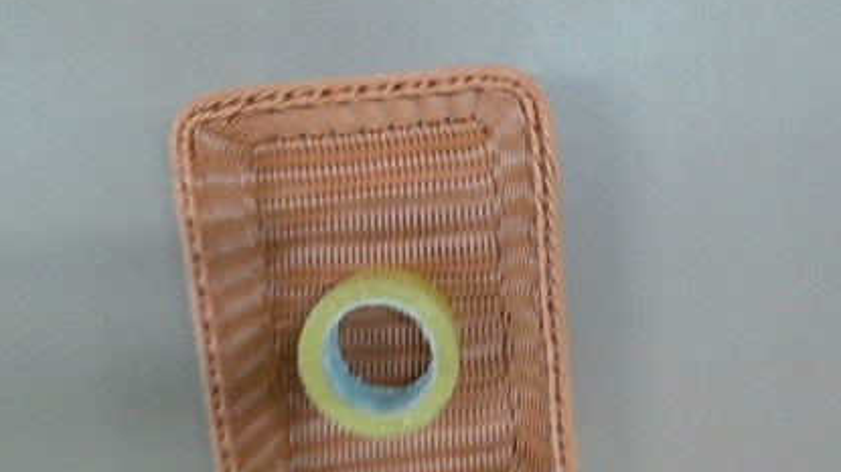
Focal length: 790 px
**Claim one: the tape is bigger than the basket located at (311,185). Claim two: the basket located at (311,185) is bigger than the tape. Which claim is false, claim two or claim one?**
claim one

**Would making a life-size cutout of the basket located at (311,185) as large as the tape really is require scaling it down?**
yes

